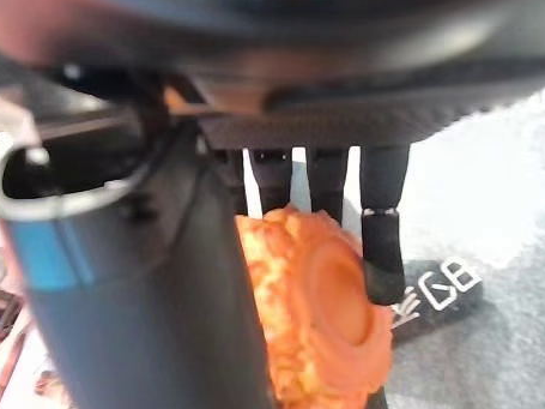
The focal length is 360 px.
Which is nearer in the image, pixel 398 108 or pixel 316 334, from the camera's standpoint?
pixel 398 108

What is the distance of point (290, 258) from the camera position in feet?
0.377

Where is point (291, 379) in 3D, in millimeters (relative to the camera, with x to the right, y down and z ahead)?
(6, 52, 103)

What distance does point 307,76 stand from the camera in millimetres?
46

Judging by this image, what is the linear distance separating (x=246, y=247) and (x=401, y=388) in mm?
99

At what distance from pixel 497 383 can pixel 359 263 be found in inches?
2.91

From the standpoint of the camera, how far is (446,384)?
14.0 cm

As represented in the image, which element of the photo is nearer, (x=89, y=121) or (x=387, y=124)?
(x=89, y=121)

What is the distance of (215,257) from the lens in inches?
1.95

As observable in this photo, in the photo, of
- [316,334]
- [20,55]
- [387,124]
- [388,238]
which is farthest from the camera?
[388,238]

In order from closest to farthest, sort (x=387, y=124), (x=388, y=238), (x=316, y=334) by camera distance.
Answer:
(x=387, y=124)
(x=316, y=334)
(x=388, y=238)

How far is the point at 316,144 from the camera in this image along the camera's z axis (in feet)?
0.267

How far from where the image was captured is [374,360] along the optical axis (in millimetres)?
120

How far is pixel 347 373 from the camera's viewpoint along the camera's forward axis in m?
0.108

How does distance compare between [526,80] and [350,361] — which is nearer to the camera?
[526,80]

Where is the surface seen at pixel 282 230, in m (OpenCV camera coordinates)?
(0.003, 0.009, 0.121)

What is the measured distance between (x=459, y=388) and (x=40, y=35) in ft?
0.546

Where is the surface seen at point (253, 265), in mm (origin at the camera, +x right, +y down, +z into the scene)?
(-6, 20, 116)

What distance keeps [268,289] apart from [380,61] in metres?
0.081

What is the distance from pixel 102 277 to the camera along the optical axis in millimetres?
39

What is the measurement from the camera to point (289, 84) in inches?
1.86

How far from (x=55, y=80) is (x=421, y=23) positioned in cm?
3.9

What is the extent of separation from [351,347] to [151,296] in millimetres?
89
